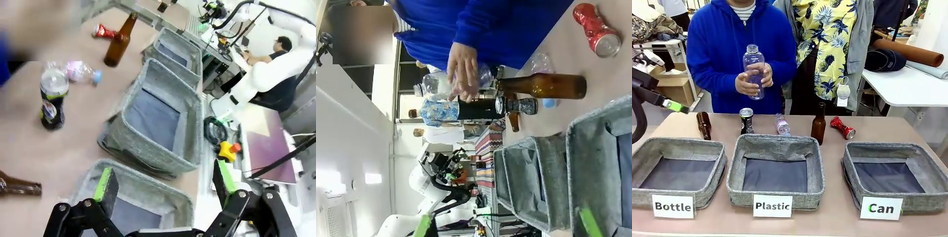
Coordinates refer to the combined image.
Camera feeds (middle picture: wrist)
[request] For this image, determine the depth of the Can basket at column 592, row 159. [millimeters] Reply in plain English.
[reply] From the lens, the Can basket at column 592, row 159 is about 429 millimeters away.
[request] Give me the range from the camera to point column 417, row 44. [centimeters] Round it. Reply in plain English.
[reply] Measured from the camera, point column 417, row 44 is 89 centimeters away.
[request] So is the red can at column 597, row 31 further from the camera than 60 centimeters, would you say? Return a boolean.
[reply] false
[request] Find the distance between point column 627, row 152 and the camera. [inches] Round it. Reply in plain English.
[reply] Point column 627, row 152 has a depth from the camera of 15 inches.
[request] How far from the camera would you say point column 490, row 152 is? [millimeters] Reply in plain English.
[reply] Point column 490, row 152 has a depth from the camera of 2350 millimeters.
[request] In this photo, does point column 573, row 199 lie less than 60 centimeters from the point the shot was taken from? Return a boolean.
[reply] true
